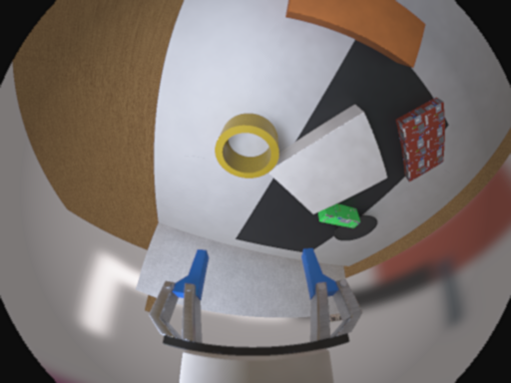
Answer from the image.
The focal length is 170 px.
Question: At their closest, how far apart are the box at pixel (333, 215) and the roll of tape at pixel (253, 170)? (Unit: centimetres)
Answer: 18.2

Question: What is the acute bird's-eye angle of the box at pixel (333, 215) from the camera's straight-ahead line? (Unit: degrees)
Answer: 77

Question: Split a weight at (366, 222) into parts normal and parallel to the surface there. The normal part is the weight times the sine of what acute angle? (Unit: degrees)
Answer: 87

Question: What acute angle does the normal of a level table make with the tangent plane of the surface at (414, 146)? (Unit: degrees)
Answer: 90

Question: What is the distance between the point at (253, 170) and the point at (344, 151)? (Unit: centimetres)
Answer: 16.0

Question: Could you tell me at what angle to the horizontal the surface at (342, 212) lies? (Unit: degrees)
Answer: 89

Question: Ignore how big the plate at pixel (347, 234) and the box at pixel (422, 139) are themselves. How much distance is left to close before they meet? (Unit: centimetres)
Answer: 15.7

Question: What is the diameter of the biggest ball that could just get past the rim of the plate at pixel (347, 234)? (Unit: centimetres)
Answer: 15.2

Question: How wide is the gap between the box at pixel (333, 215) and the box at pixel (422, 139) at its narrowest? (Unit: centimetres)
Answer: 16.4

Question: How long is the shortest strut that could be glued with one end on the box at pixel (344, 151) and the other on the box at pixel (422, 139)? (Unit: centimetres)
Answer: 6.2

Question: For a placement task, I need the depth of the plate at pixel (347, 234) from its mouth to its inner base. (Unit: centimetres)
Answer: 1.1

